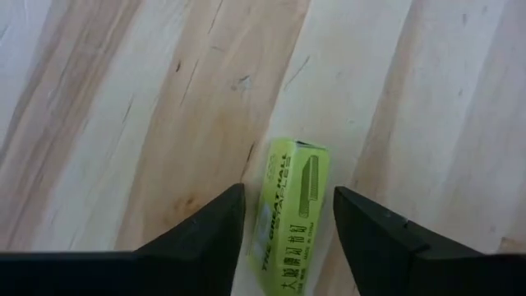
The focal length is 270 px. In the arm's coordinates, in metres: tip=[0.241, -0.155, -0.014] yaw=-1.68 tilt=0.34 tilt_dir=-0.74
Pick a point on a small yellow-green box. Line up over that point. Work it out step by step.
Small yellow-green box: at (292, 218)
Where the gripper would land: (290, 197)
Gap right in the image ≈ -0.006 m
Gap up in the image ≈ 0.000 m
Image right, in the arm's axes = (cos(yaw), sin(yaw)) = (cos(-1.68), sin(-1.68)) = (-0.109, -0.994)
Image up, in the arm's axes = (-sin(yaw), cos(yaw)) = (0.994, -0.109)
Move = gap right × image right + gap up × image up = -0.006 × (-0.109, -0.994) + 0.000 × (0.994, -0.109) = (0.001, 0.006) m
Target = tip + move = (0.241, -0.155) + (0.001, 0.006) = (0.242, -0.149) m
Length of the move = √(0.001² + 0.006²) = 0.006 m
Lined up to begin with (within 0.02 m)? 0.006 < 0.02, so yes
